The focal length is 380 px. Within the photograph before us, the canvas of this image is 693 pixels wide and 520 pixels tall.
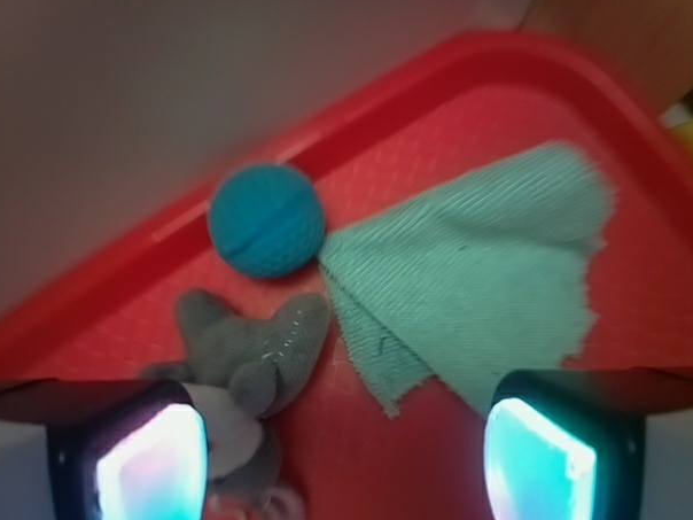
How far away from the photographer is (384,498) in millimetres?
137

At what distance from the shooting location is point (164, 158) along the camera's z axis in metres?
0.141

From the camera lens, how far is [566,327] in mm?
142

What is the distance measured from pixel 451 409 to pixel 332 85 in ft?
0.452

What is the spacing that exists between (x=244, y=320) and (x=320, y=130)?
0.281 feet

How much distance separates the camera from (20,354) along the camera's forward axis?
0.155 meters

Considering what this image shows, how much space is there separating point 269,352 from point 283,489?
5.3cm

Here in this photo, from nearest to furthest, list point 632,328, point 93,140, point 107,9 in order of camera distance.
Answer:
point 107,9
point 93,140
point 632,328

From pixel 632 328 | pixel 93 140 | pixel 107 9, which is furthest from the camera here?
pixel 632 328

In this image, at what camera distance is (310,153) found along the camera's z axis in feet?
0.530

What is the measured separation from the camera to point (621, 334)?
0.146 meters

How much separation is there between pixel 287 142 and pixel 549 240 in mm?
111

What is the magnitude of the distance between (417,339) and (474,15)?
0.141 meters

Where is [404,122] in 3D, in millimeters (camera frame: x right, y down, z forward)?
(26, -62, 170)

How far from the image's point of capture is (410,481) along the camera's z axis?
5.45 inches

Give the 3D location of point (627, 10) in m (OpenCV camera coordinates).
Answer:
(0.106, -0.094, 0.131)

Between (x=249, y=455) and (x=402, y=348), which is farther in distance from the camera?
(x=402, y=348)

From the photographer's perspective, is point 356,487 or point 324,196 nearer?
point 356,487

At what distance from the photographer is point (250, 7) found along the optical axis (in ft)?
0.375

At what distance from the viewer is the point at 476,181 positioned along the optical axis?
13.4cm

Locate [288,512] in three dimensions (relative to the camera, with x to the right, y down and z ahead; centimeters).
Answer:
(-2.1, 9.3, 13.3)

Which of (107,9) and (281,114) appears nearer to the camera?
(107,9)

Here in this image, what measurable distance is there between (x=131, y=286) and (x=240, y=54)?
106 millimetres
